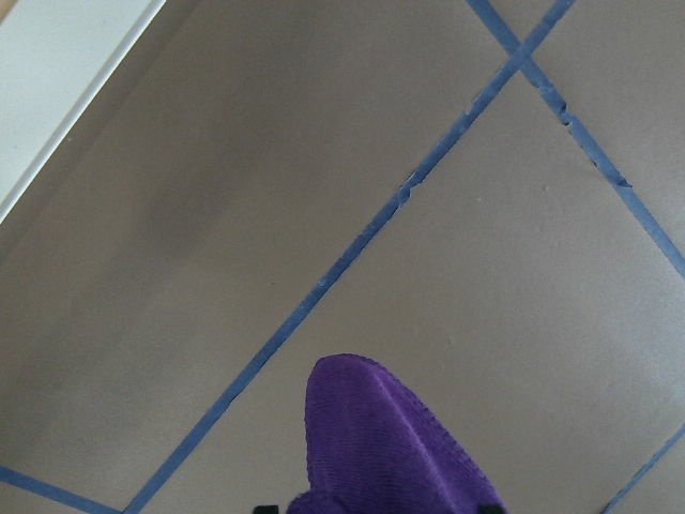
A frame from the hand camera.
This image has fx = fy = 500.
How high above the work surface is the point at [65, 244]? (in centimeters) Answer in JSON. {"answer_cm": 0.0}
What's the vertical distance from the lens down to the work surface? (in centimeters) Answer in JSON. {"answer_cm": 28.7}
